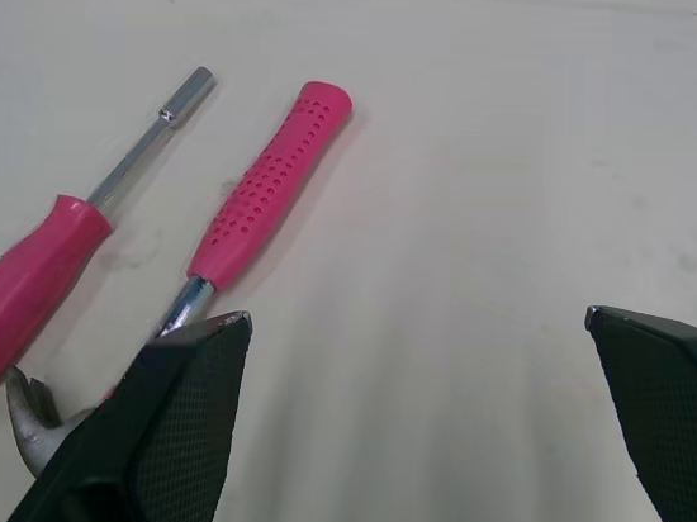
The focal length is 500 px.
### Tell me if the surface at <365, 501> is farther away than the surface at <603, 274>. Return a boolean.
False

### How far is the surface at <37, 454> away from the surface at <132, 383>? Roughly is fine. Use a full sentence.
The surface at <37, 454> and the surface at <132, 383> are 10 centimetres apart.

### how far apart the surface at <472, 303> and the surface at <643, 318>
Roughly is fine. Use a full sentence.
A string stretched from the surface at <472, 303> to the surface at <643, 318> would measure 8 centimetres.

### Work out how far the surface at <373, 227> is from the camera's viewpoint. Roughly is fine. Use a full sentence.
Looking through the camera, the surface at <373, 227> is about 19 centimetres away.

